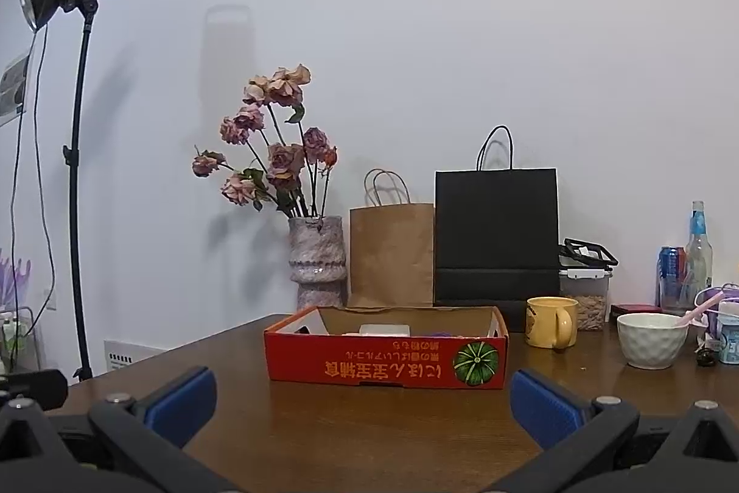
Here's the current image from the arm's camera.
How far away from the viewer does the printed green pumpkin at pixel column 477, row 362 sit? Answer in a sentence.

The camera is separated from the printed green pumpkin at pixel column 477, row 362 by 55.7 cm.

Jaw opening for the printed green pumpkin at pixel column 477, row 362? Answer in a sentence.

The true width of the printed green pumpkin at pixel column 477, row 362 is 6.0 cm.

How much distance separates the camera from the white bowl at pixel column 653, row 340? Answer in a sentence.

The camera sees the white bowl at pixel column 653, row 340 at a depth of 54.6 cm.

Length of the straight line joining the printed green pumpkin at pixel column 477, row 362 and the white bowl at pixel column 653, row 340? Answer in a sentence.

The segment joining the printed green pumpkin at pixel column 477, row 362 and the white bowl at pixel column 653, row 340 has a length of 26.8 cm.

